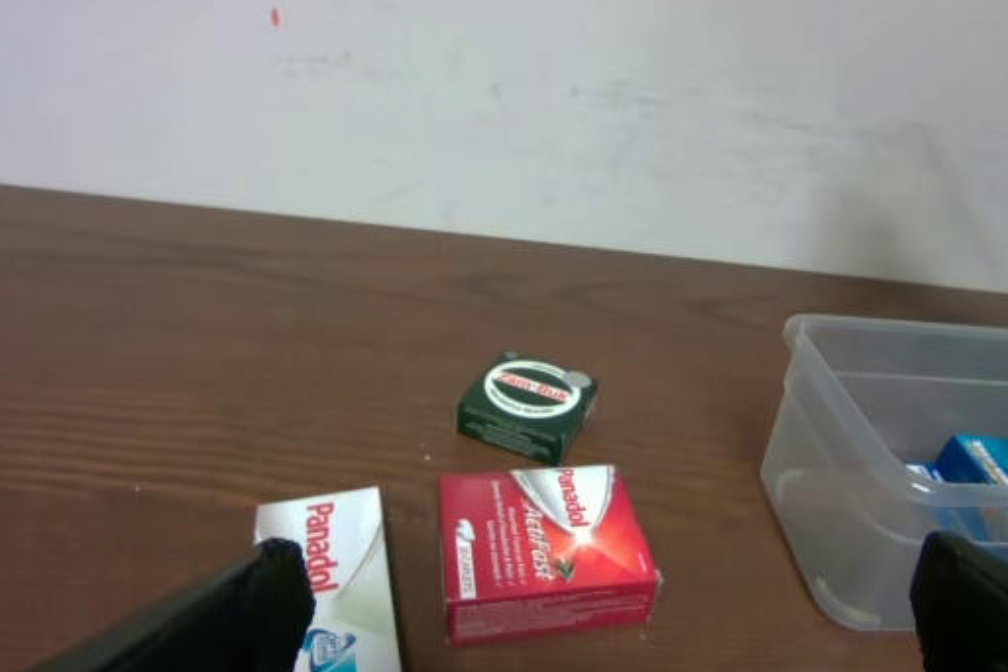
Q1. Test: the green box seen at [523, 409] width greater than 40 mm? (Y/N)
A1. Y.

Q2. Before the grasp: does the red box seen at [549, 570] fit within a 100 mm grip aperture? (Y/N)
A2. Y.

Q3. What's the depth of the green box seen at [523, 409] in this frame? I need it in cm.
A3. Depth: 35.7 cm.

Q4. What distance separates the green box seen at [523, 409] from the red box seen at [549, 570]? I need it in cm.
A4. It's about 11.3 cm.

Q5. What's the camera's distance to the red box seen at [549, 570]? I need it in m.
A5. Roughly 0.261 m.

